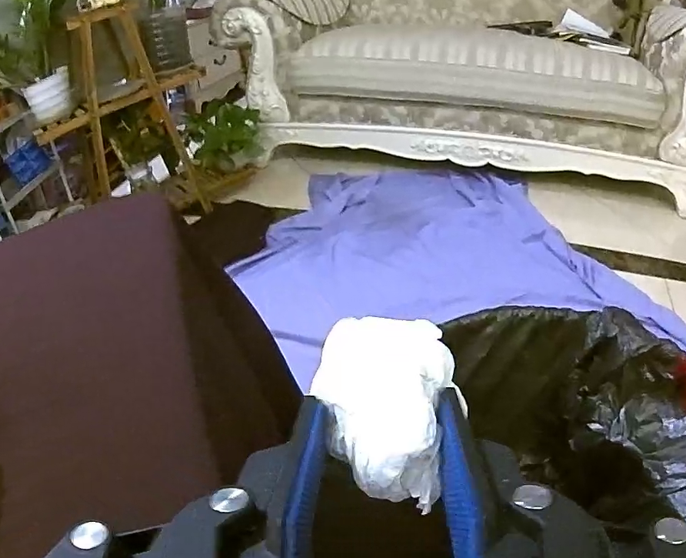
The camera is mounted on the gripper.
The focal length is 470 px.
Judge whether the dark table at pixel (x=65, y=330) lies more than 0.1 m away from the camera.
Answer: yes
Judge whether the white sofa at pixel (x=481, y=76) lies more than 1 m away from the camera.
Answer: yes
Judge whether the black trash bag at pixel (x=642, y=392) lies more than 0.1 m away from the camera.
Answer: yes
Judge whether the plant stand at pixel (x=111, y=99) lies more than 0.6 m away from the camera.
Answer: yes
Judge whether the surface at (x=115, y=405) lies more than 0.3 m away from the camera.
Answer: no
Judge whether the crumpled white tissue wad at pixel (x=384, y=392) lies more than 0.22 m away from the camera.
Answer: no
